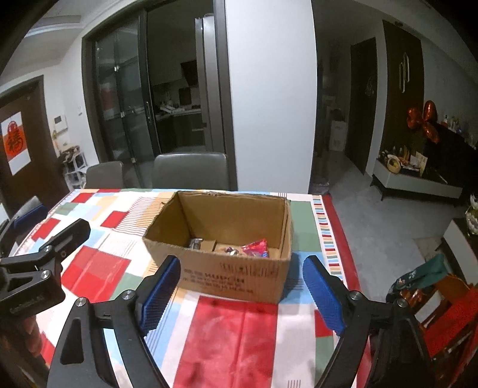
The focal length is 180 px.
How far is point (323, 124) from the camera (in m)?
2.98
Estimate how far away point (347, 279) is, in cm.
33.5
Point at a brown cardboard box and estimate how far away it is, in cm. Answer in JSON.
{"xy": [226, 238], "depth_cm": 43.2}
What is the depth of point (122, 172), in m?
0.77
